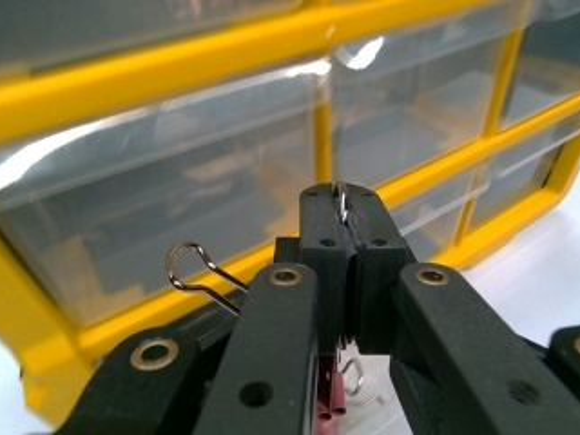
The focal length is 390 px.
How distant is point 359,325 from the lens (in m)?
0.09

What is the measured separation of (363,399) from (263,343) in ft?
0.70

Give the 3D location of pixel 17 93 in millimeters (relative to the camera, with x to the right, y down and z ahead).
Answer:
(-69, -31, 102)

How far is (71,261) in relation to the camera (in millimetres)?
141

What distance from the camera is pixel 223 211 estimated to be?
164 millimetres

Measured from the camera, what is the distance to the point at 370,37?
14.7 centimetres

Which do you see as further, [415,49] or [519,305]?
[519,305]

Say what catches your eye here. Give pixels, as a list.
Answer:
- binder clip (341, 205)

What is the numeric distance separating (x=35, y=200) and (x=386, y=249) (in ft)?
0.35

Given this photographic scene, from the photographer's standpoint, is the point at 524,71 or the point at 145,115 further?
the point at 524,71

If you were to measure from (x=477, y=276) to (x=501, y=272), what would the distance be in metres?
0.02

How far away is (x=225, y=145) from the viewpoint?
0.15m

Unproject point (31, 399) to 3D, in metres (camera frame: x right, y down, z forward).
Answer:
(-0.096, 0.068, 0.151)

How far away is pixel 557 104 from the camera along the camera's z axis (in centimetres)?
26.0

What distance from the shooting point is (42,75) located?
10.8 centimetres

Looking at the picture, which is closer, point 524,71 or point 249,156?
point 249,156

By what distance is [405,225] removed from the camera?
0.22 m

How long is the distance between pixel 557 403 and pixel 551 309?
28.5 centimetres
